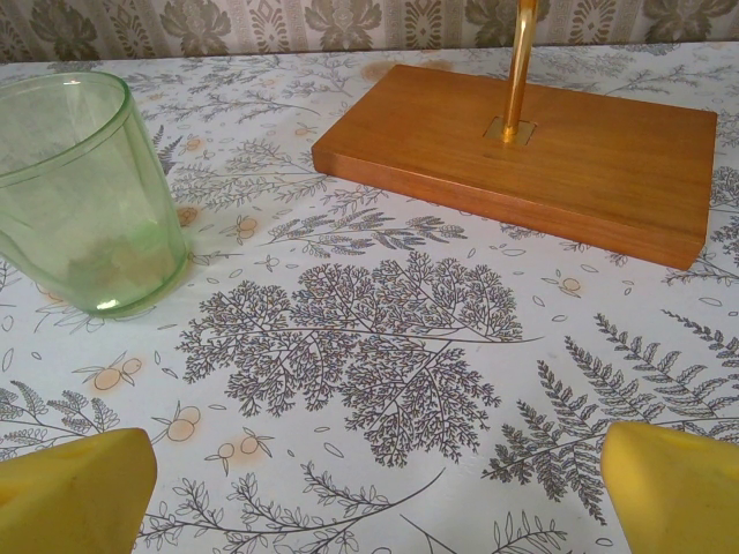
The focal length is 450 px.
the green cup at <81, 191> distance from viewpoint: 0.165m.
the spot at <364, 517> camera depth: 0.155m.
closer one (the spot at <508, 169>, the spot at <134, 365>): The spot at <134, 365>.
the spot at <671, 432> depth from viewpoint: 0.084m.
